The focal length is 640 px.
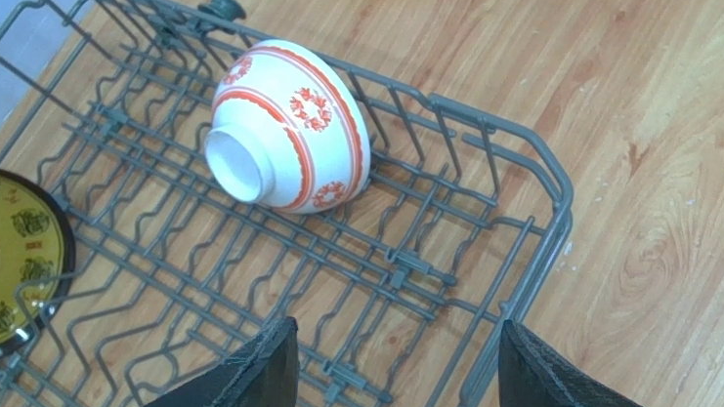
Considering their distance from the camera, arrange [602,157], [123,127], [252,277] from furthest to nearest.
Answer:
1. [123,127]
2. [252,277]
3. [602,157]

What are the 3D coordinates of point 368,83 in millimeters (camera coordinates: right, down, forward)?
(6, -90, 492)

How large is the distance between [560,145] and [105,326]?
13.84 inches

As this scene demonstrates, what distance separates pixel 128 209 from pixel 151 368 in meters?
0.133

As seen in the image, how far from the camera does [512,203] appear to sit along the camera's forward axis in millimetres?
417

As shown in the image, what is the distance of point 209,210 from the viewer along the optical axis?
1.598 ft

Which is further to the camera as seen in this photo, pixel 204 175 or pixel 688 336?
pixel 204 175

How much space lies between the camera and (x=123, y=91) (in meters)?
0.547

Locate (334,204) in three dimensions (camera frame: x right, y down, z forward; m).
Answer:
(-0.017, 0.001, 0.412)

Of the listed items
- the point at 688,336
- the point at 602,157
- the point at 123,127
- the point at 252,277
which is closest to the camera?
the point at 688,336

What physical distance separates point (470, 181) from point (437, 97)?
0.096 metres

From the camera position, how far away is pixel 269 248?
1.502ft

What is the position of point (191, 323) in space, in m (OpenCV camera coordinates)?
(-0.121, 0.086, 0.453)

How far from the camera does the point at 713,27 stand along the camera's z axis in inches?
16.62

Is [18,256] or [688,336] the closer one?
[688,336]

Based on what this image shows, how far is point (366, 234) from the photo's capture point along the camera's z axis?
43.9cm

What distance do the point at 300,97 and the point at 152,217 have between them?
0.642 feet

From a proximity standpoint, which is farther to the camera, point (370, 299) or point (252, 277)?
point (252, 277)

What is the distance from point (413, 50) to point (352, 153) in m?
0.146

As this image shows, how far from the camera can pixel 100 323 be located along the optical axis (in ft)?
1.562

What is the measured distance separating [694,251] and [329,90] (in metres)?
0.237

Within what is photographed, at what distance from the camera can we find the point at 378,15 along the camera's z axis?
1.684 feet

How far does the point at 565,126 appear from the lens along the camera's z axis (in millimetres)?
427
